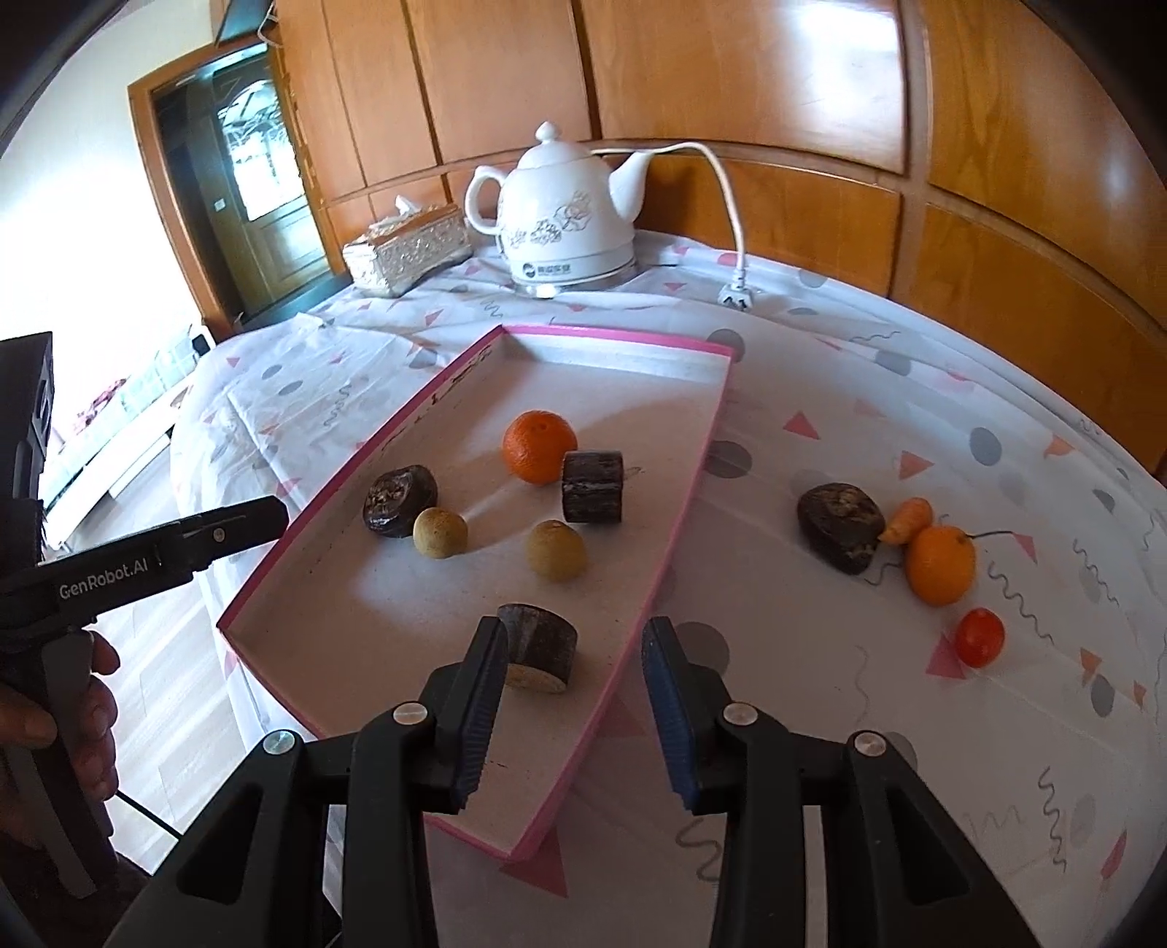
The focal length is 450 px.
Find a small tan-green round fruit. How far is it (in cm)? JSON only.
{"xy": [556, 554], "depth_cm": 18.9}
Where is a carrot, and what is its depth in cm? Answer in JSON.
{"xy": [913, 515], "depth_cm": 18.4}
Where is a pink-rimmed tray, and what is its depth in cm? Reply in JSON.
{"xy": [342, 620], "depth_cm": 20.2}
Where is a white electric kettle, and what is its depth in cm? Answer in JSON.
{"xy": [569, 212], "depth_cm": 37.5}
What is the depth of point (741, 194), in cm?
37.0
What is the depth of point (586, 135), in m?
0.432
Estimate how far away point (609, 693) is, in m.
0.138
